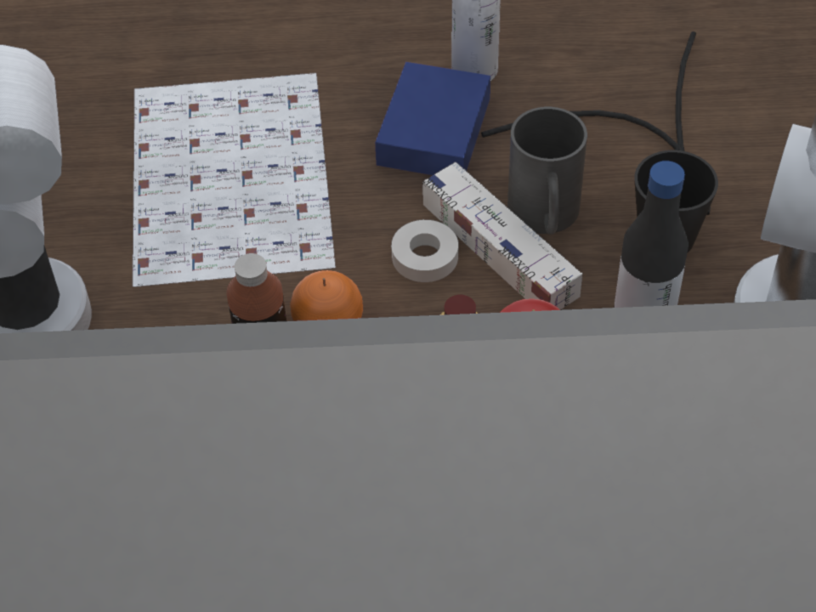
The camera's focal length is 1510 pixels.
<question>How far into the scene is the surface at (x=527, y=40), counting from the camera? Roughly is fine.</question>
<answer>6 ft</answer>
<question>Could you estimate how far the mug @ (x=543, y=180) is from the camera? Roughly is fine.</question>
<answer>5 ft</answer>
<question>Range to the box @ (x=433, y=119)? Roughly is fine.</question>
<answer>5 ft</answer>
